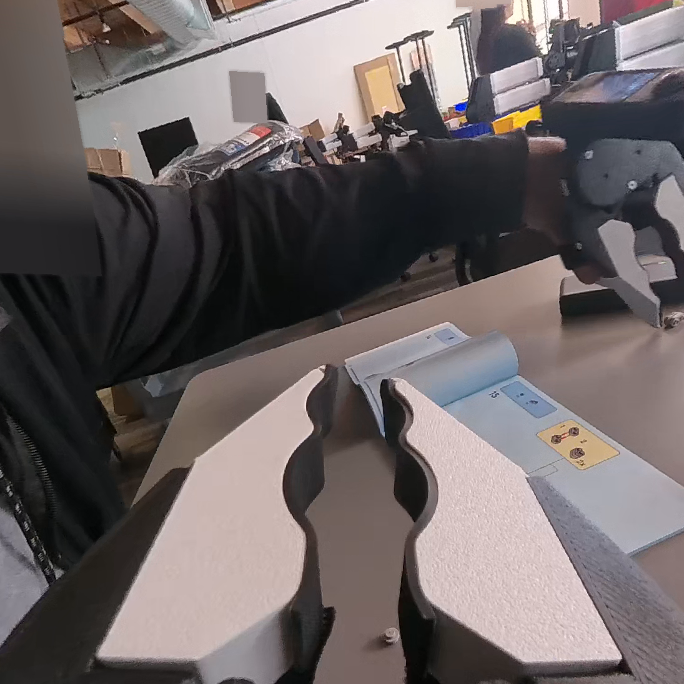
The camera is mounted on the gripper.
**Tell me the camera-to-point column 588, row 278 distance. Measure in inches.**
17.3 inches

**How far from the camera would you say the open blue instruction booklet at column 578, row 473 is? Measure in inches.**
11.5 inches

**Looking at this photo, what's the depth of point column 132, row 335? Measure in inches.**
17.9 inches

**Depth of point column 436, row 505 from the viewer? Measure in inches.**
3.3 inches

